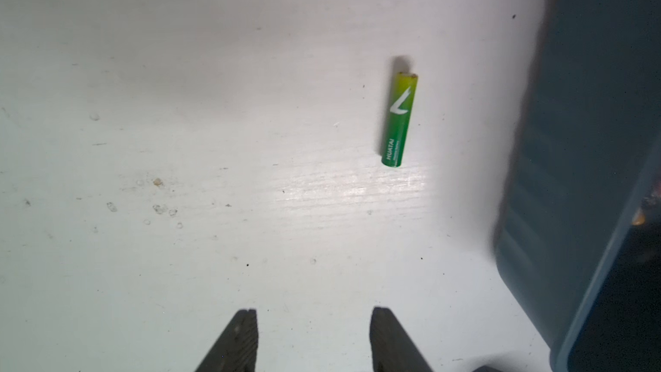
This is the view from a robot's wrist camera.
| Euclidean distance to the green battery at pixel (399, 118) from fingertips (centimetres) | 8.7 |
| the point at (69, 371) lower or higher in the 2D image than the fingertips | lower |
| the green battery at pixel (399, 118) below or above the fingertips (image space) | above |
